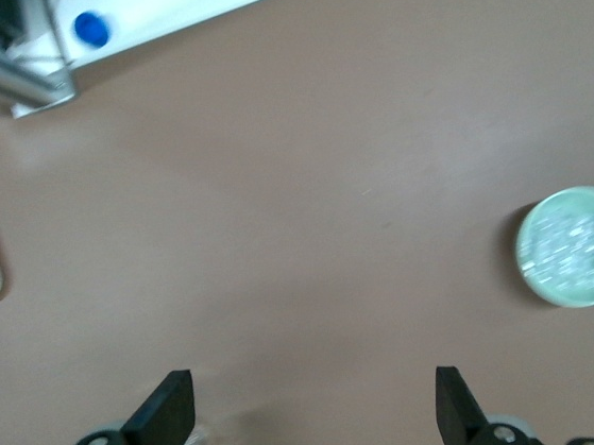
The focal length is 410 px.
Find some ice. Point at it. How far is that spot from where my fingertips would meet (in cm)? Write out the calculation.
Where the fingertips would meet: pixel (315, 375), depth ≈ 16.4 cm
Ice: pixel (578, 245), depth ≈ 49.1 cm
Forward = object depth − fingertip depth = 49.1 − 16.4 = 32.7 cm
Right of the fingertips ≈ 29.4 cm
Down from the fingertips ≈ -3.6 cm
Total distance = √(forward² + right² + down²) = √(32.7² + 29.4² + (-3.6)²) = 44.1 cm
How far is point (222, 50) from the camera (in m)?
0.532
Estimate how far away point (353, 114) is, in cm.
52.6
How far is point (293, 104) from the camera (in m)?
0.529
